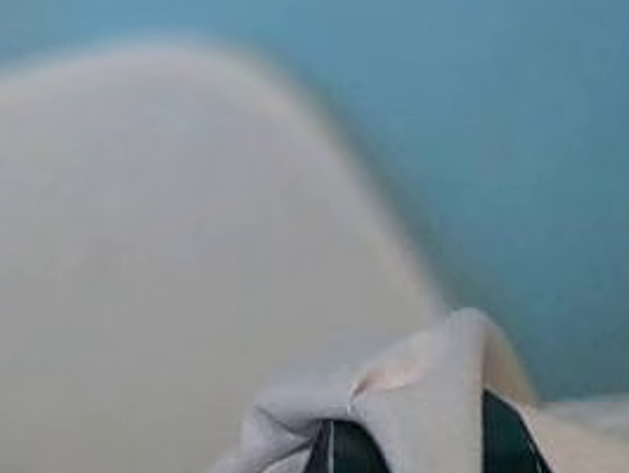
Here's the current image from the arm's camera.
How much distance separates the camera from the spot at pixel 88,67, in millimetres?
Approximately 329 mm.
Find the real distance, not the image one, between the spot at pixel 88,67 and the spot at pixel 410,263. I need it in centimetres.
Approximately 13.2 cm.
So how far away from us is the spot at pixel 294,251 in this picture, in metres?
Approximately 0.337 m.
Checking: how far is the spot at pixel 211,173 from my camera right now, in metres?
Approximately 0.335 m.
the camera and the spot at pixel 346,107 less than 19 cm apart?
No.
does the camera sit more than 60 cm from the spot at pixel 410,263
No.
